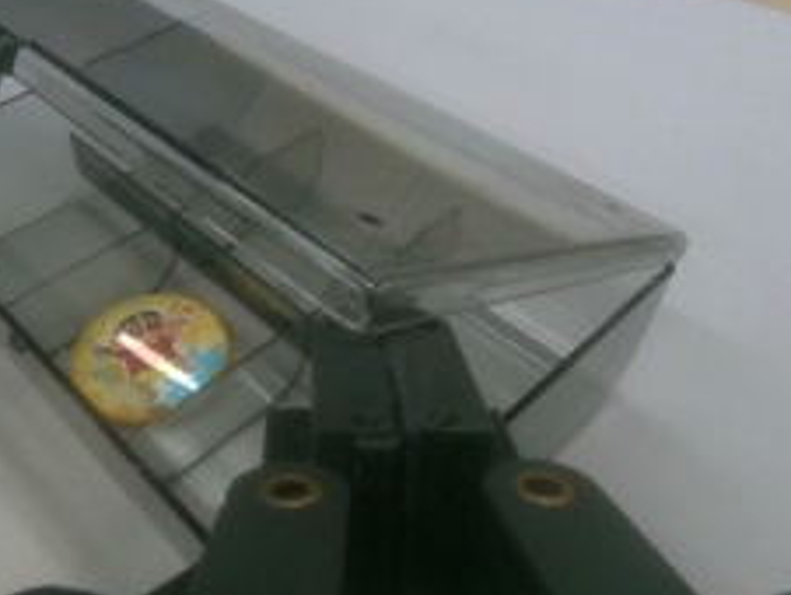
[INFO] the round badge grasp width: 1.6 inches
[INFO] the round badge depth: 8.4 inches
